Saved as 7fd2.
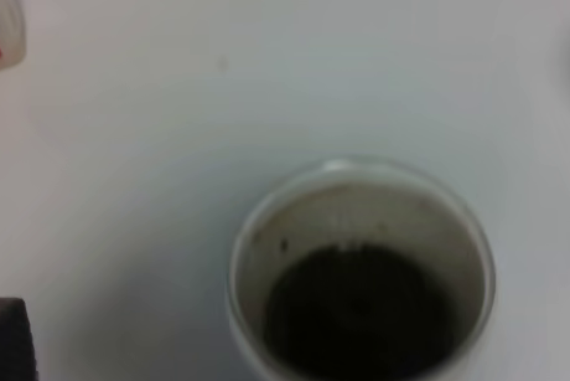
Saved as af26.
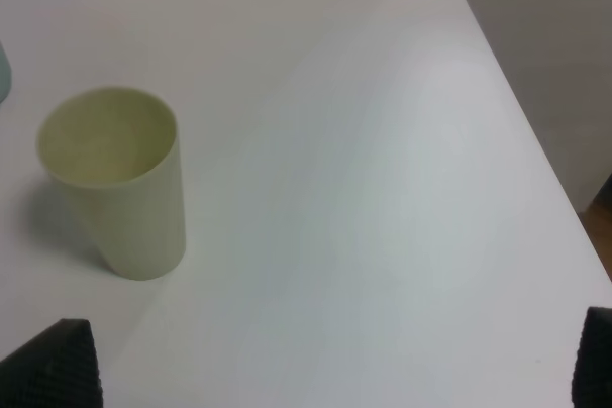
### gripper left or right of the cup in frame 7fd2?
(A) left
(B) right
A

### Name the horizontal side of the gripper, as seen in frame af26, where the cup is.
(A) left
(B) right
A

